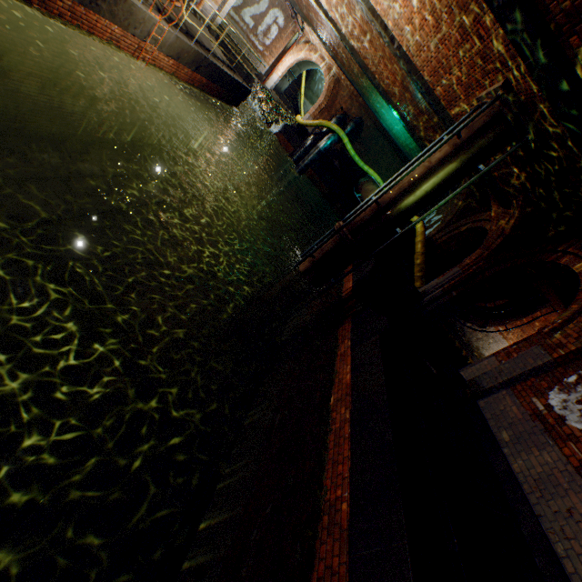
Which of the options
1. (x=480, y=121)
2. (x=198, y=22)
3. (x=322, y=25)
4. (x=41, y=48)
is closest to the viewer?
(x=480, y=121)

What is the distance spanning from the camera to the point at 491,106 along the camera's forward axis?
20.6 ft

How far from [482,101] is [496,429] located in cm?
710

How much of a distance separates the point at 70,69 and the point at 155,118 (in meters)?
4.39

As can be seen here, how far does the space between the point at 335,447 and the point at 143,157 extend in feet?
43.8

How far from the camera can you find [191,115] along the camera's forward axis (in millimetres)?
13594

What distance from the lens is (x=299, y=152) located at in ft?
65.8

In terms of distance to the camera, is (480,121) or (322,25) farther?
(322,25)

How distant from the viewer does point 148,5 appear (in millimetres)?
8680

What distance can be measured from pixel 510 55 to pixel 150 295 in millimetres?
10196

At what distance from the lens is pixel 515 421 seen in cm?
517

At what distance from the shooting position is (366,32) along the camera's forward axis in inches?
416

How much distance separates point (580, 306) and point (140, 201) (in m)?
13.5

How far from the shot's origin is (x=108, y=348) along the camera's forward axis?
7141 mm

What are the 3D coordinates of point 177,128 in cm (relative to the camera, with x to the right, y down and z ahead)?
(-529, -759, 1361)

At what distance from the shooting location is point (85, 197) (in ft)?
30.4

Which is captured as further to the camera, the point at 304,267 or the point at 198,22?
the point at 198,22

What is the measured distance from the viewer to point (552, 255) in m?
7.70

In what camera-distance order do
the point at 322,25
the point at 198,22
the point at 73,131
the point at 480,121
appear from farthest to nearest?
the point at 322,25
the point at 198,22
the point at 73,131
the point at 480,121

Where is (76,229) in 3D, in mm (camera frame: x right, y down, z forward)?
(-6238, -1788, 8477)

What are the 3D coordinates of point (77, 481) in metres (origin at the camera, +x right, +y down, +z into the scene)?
(-3.79, 3.39, 5.17)

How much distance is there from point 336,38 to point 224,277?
44.4 ft

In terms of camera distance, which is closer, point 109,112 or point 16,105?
point 16,105
